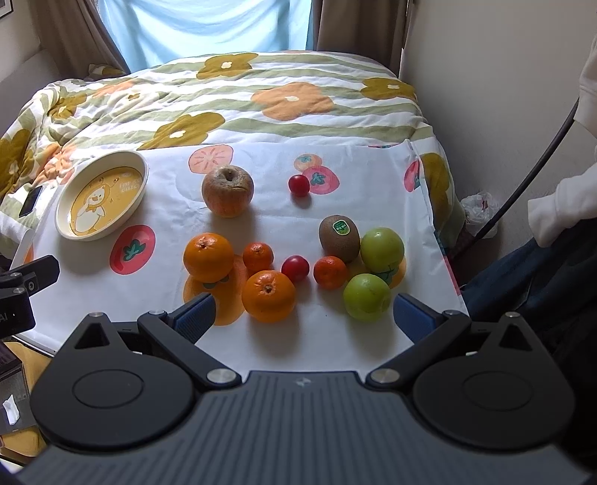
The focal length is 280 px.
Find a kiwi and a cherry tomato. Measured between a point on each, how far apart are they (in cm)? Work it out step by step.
Kiwi: pixel (338, 234), depth ≈ 33.1 cm
Cherry tomato: pixel (295, 266), depth ≈ 31.9 cm
Gap in the image plane ≈ 6.3 cm
Depth gap = 33.1 - 31.9 = 1.2 cm
Straight-line distance = √(gap in the image plane² + depth gap²) = √(6.3² + 1.2²) = 6.4 cm
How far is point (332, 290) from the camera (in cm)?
32.6
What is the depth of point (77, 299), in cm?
29.5
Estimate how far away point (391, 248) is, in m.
0.311
